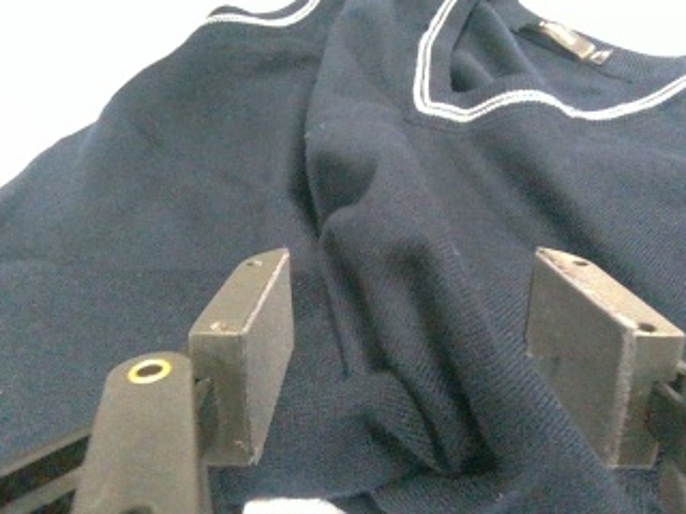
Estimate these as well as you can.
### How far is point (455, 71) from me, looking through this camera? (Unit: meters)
around 0.282 m

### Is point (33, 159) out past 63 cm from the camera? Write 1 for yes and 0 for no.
0

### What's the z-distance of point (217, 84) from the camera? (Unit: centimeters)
around 29.9 cm

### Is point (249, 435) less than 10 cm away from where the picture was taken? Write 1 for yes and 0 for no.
1

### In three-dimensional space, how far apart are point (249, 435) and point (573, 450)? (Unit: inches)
around 3.8 in

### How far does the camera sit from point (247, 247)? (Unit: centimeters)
around 23.4 cm

